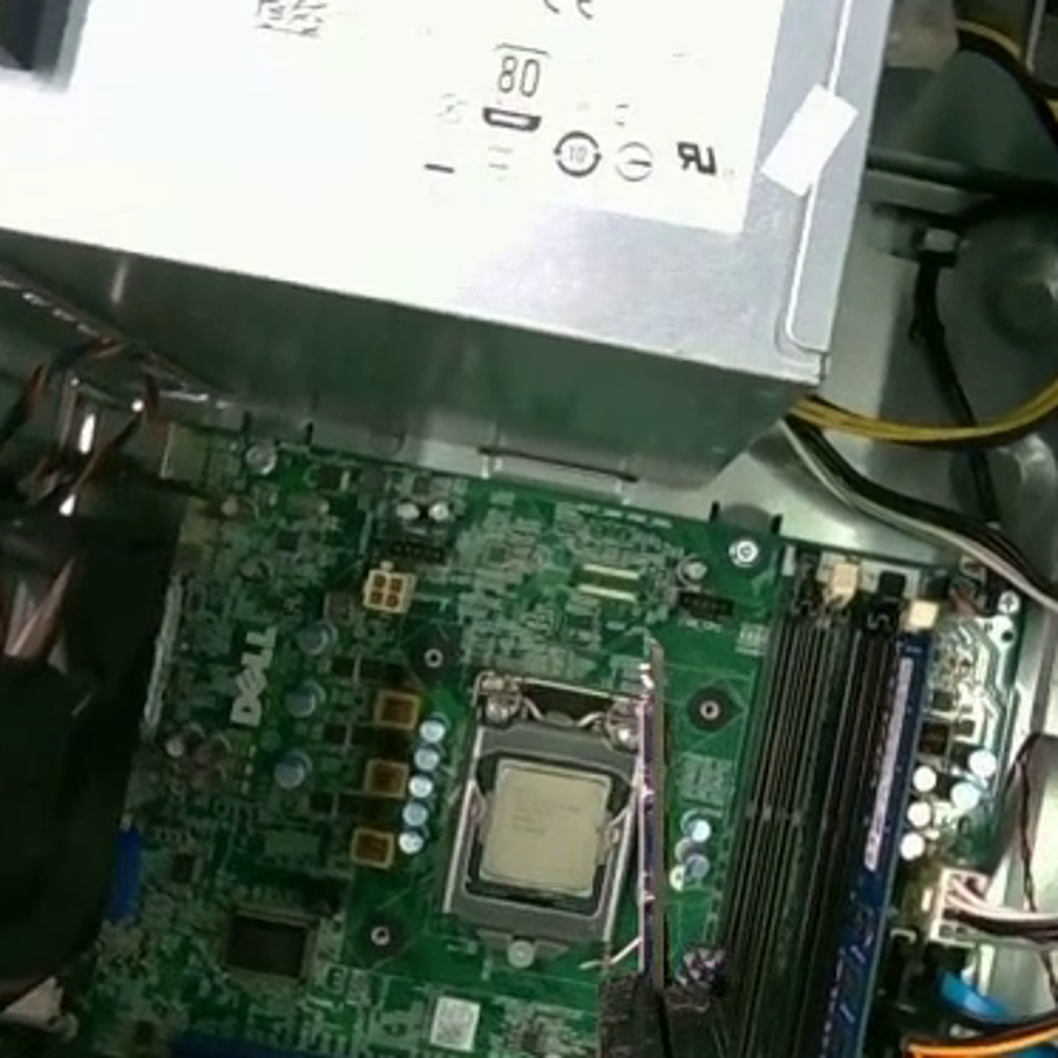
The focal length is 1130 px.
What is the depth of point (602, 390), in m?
0.197
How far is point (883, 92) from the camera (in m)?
0.267
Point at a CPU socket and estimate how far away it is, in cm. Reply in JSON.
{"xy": [546, 823], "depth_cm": 29.4}
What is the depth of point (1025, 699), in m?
0.313
